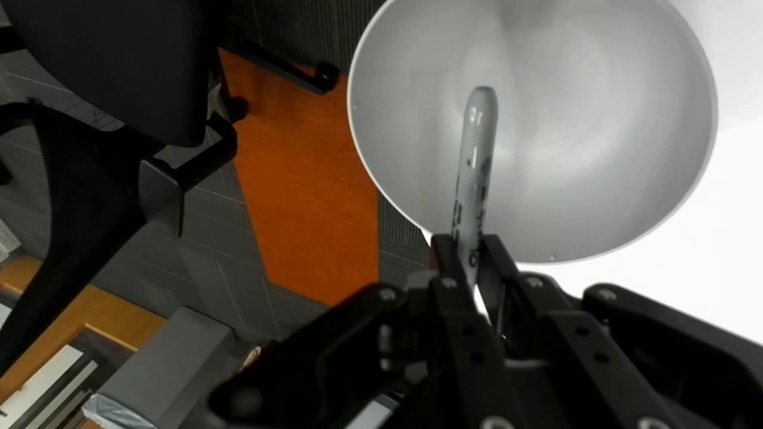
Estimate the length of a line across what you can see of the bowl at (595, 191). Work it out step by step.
Physical size ~ 17.6 cm
Edges: (351, 131), (716, 131)
Apparent size = 716 - 351 = 365 px
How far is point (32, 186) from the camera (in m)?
2.380
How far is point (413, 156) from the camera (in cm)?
28.2
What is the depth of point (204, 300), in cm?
253.3
